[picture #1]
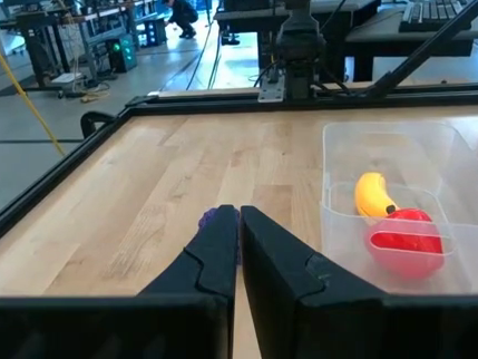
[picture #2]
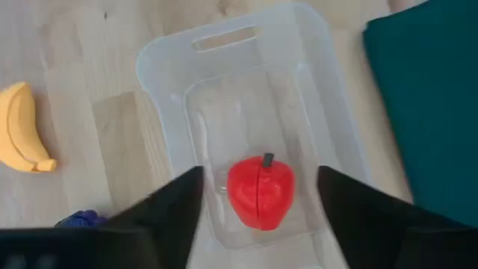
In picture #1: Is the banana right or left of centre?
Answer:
Right
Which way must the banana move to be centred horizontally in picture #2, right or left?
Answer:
Right
